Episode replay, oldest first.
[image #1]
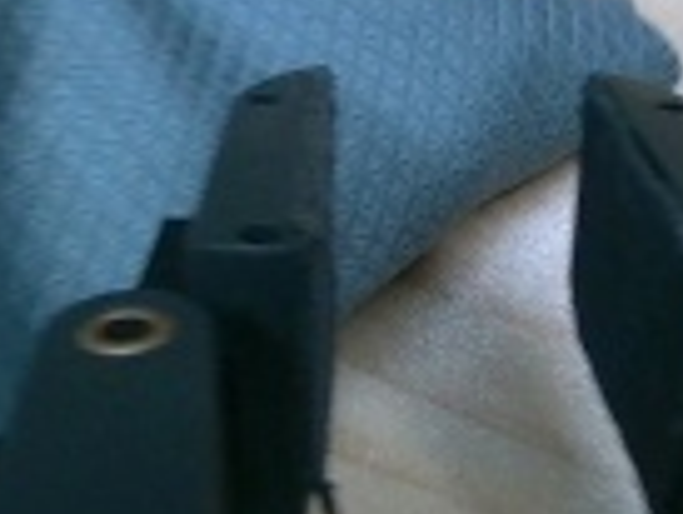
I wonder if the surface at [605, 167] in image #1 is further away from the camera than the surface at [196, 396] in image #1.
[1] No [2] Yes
2
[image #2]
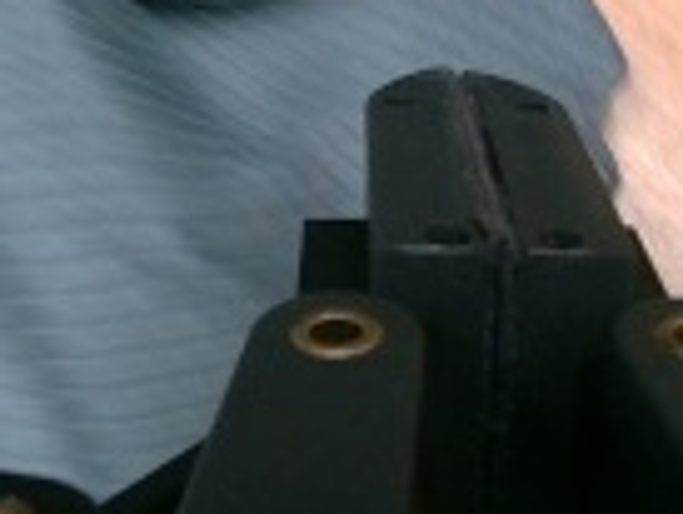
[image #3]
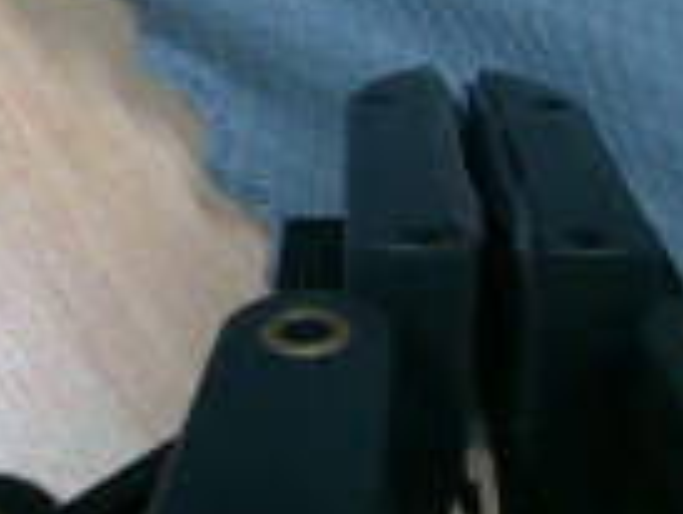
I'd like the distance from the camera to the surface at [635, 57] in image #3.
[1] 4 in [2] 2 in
1
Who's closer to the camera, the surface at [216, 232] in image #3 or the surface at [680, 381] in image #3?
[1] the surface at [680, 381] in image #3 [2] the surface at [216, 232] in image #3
1
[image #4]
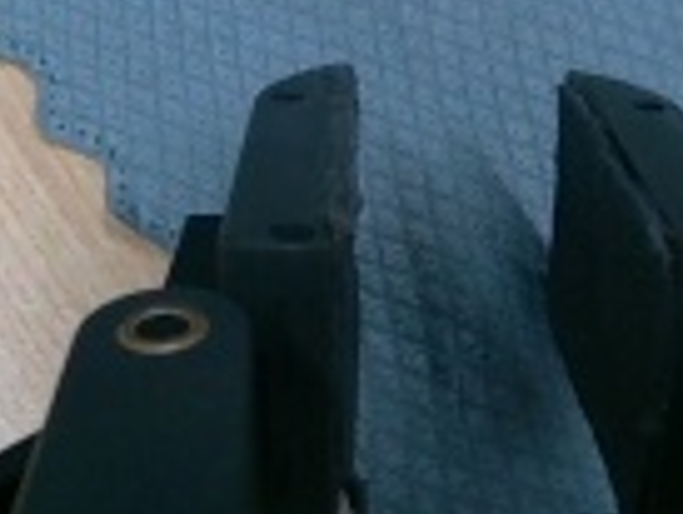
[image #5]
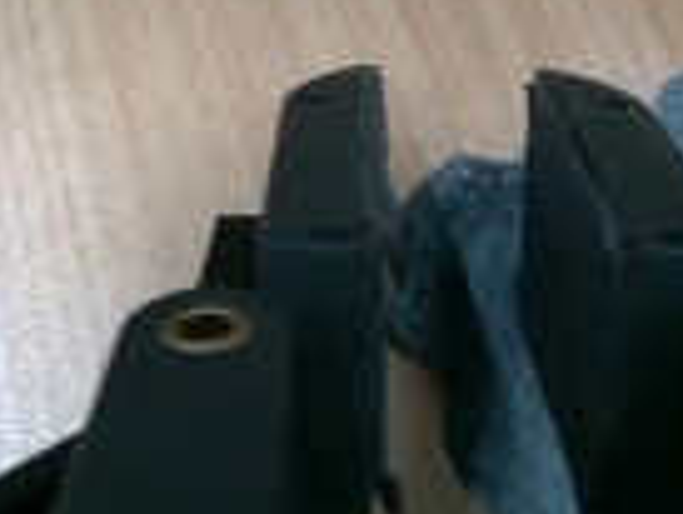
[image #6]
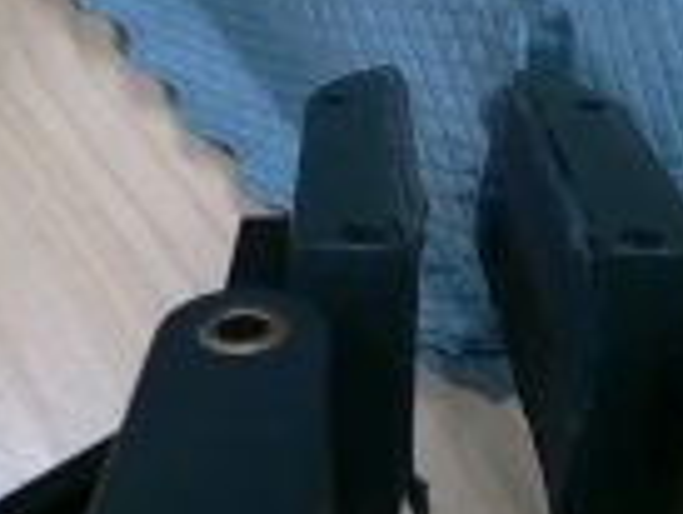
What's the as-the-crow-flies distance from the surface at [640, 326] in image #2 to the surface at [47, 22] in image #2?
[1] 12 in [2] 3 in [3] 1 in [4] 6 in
2
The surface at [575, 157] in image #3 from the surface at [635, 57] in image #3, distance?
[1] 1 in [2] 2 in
1
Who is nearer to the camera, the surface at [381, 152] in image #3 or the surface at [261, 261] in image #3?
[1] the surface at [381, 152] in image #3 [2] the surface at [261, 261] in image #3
1
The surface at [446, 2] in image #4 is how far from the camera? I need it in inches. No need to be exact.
4 in
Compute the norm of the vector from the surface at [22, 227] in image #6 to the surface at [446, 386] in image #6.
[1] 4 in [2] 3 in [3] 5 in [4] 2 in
2
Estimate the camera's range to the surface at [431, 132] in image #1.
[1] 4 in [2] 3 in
1
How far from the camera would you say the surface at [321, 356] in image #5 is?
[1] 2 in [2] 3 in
2
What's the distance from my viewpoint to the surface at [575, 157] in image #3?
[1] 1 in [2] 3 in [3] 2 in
2
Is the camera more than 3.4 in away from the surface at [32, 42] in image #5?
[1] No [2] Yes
2
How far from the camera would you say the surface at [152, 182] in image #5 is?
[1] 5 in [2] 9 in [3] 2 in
1
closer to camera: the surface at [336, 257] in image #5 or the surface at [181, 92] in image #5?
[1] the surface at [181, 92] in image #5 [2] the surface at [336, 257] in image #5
2
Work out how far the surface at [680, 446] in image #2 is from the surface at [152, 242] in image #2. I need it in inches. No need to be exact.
2 in
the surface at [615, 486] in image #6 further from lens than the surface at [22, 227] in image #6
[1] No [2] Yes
1
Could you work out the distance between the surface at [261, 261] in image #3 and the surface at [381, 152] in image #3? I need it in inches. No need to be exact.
1 in
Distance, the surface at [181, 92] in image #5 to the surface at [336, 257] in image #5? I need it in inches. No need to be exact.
2 in
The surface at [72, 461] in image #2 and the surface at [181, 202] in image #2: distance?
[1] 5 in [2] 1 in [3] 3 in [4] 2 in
2
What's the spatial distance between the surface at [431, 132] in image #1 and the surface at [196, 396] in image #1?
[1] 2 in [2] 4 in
1
